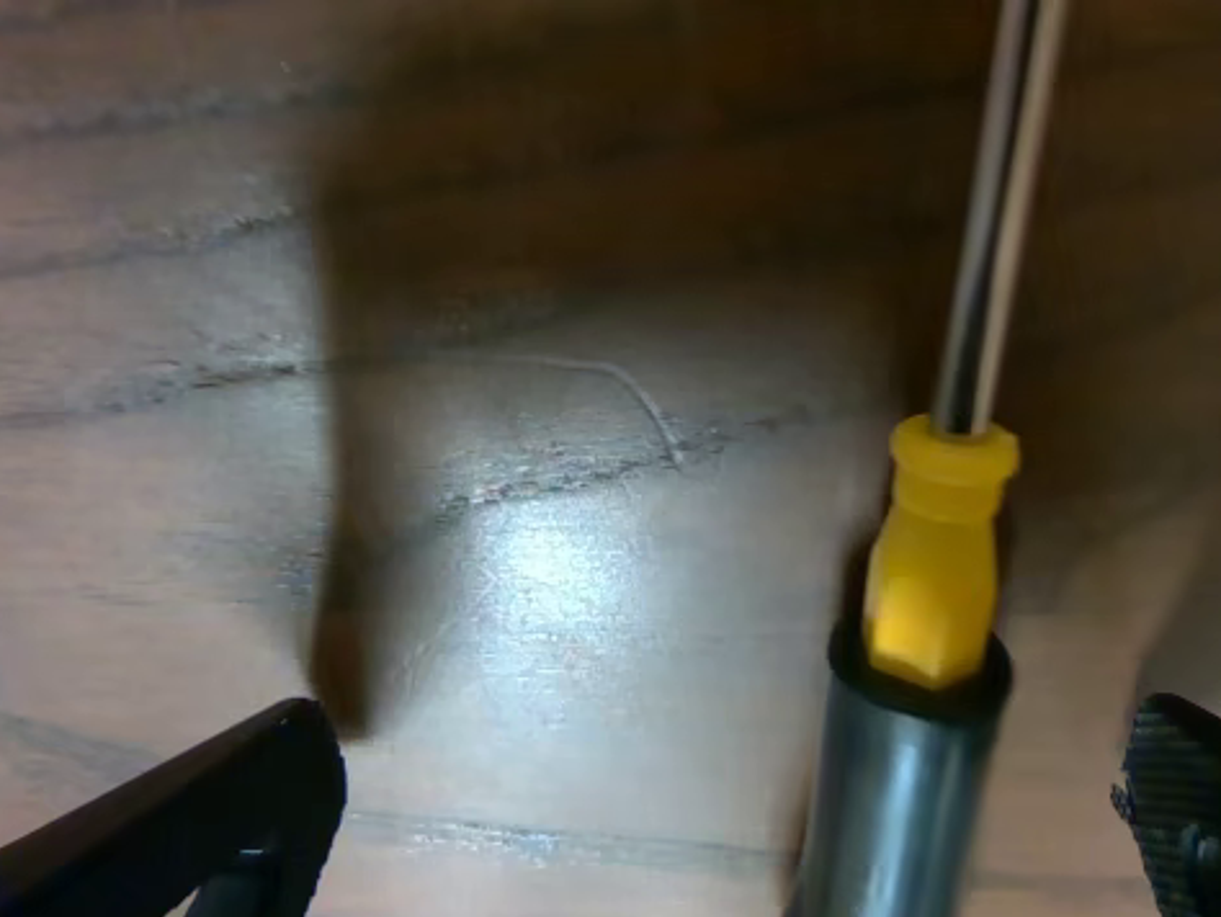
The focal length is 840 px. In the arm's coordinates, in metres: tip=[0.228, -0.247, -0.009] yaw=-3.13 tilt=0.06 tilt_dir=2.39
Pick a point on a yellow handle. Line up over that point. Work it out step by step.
Yellow handle: at (933, 570)
Going straight down, the gripper lands at: (712, 734)
Gap right in the picture ≈ 0.018 m
Gap up in the picture ≈ 0.033 m
Picture right, in the arm's axes = (cos(yaw), sin(yaw)) = (cos(-3.13), sin(-3.13)) = (-1.000, -0.012)
Picture up, in the arm's axes = (-sin(yaw), cos(yaw)) = (0.012, -1.000)
Move = gap right · picture right + gap up · picture up = 0.018 · (-1.000, -0.012) + 0.033 · (0.012, -1.000) = (-0.018, -0.033) m
New position = tip + move = (0.228, -0.247) + (-0.018, -0.033) = (0.210, -0.280) m
Distance to move = √((-0.018)² + (-0.033)²) = 0.038 m
Already lined up (within 0.02 m)? 0.038 ≥ 0.02, so no
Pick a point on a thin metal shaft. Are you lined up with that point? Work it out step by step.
Thin metal shaft: at (967, 369)
Going straight down, the gripper lands at: (712, 734)
Gap right in the picture ≈ 0.022 m
Gap up in the picture ≈ 0.048 m
Picture right, in the arm's axes = (cos(yaw), sin(yaw)) = (cos(-3.13), sin(-3.13)) = (-1.000, -0.012)
Picture up, in the arm's axes = (-sin(yaw), cos(yaw)) = (0.012, -1.000)
Move = gap right · picture right + gap up · picture up = 0.022 · (-1.000, -0.012) + 0.048 · (0.012, -1.000) = (-0.021, -0.048) m
New position = tip + move = (0.228, -0.247) + (-0.021, -0.048) = (0.207, -0.295) m
Distance to move = √((-0.021)² + (-0.048)²) = 0.052 m
Lined up (within 0.02 m)? 0.052 ≥ 0.02, so no
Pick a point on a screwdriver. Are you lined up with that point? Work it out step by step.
Screwdriver: at (915, 652)
Going straight down, the gripper lands at: (712, 734)
Gap right in the picture ≈ 0.018 m
Gap up in the picture ≈ 0.025 m
Picture right, in the arm's axes = (cos(yaw), sin(yaw)) = (cos(-3.13), sin(-3.13)) = (-1.000, -0.012)
Picture up, in the arm's axes = (-sin(yaw), cos(yaw)) = (0.012, -1.000)
Move = gap right · picture right + gap up · picture up = 0.018 · (-1.000, -0.012) + 0.025 · (0.012, -1.000) = (-0.018, -0.025) m
New position = tip + move = (0.228, -0.247) + (-0.018, -0.025) = (0.210, -0.272) m
Distance to move = √((-0.018)² + (-0.025)²) = 0.031 m
Lined up (within 0.02 m)? 0.031 ≥ 0.02, so no
